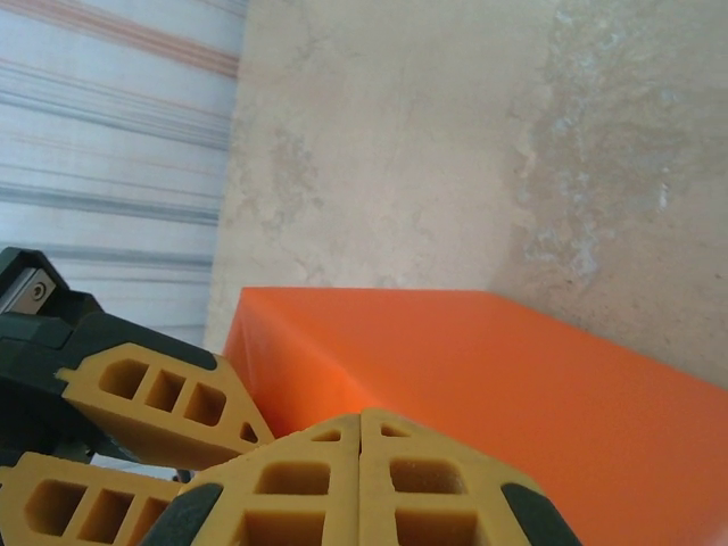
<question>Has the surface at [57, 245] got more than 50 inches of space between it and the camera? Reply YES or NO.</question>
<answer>NO</answer>
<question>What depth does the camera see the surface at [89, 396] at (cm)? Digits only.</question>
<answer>11.6</answer>
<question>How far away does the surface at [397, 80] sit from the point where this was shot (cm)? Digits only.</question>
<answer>33.9</answer>
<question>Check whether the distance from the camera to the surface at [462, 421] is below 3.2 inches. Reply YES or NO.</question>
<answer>NO</answer>
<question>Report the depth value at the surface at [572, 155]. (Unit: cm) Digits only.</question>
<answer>22.5</answer>
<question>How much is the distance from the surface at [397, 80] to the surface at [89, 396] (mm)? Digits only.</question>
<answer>302</answer>
